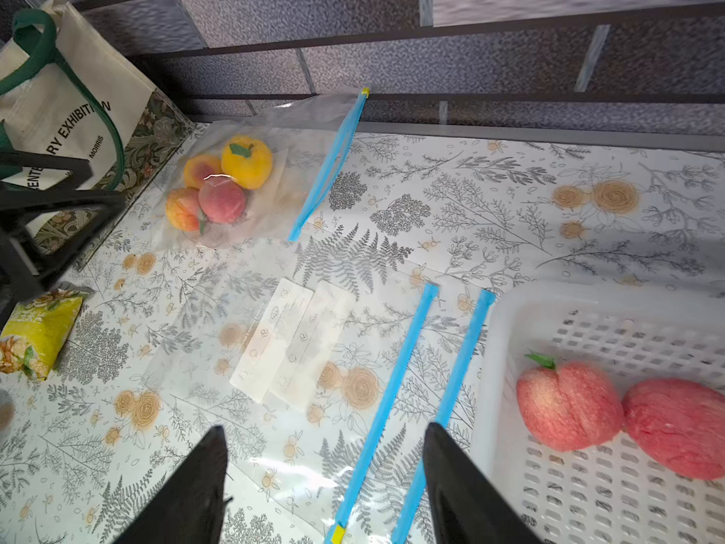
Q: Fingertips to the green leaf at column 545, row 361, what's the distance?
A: 244mm.
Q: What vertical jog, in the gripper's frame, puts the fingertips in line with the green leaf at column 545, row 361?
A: 96mm down.
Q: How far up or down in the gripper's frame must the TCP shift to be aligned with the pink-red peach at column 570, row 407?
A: 107mm down.
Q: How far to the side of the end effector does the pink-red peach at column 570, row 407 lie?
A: 180mm to the right.
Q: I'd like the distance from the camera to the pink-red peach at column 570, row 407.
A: 234mm.
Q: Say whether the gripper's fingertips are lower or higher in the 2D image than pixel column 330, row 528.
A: Higher.
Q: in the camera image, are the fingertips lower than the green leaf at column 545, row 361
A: Yes.
